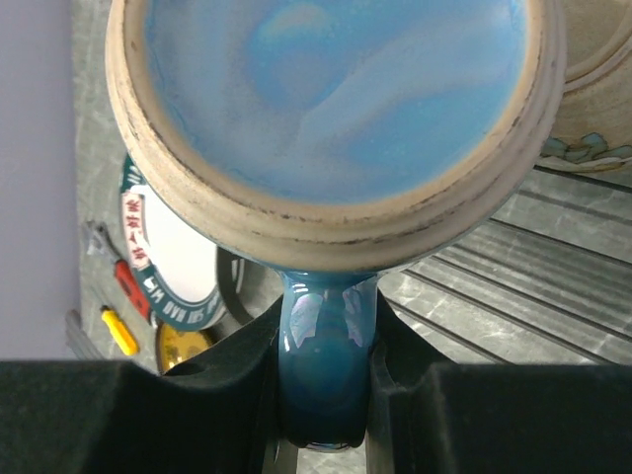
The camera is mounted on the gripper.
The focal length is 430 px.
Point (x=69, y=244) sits 31.2 inches from the camera.
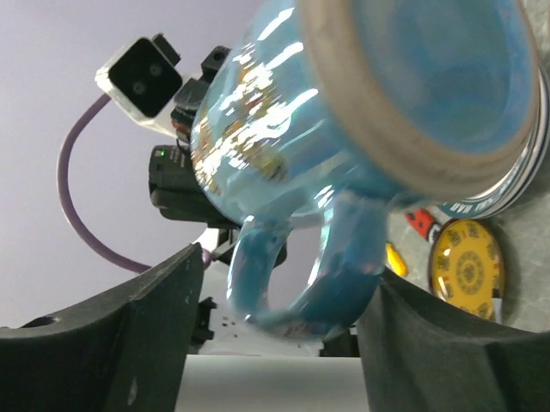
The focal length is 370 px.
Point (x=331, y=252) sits 3.7 inches from the camera.
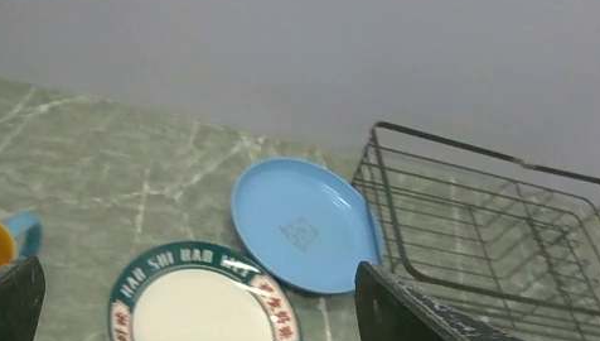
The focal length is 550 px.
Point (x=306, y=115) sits 31.9 inches from the camera.
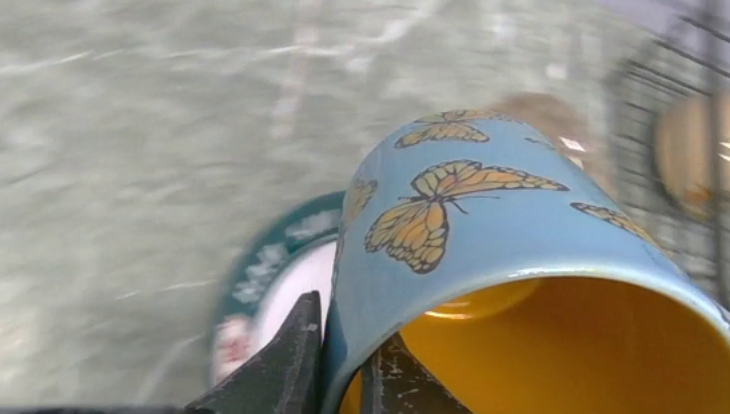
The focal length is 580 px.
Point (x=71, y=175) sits 12.3 inches from the camera.
